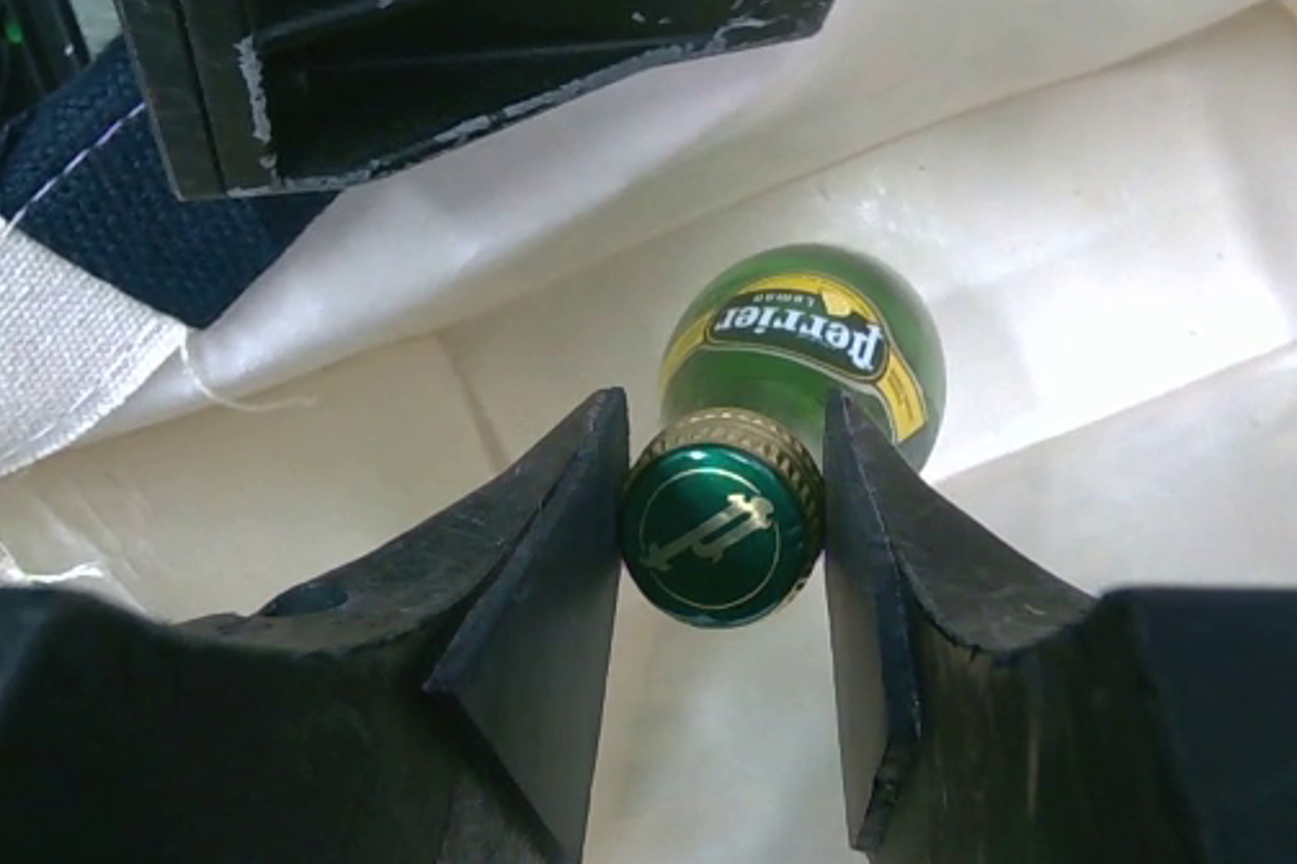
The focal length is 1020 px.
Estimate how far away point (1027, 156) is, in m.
0.360
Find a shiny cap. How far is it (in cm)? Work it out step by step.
Pixel: (767, 532)
Endpoints: (622, 517), (821, 517)
Apparent size = 821 - 622 = 199 px
True size ≈ 1.9 cm
Distance from the camera = focal length * true size / apparent size = 1020 * 1.9 / 199 = 9.7 cm
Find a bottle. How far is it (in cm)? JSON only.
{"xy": [805, 321], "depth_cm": 18.5}
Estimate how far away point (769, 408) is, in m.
0.168
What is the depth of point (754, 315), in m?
0.185
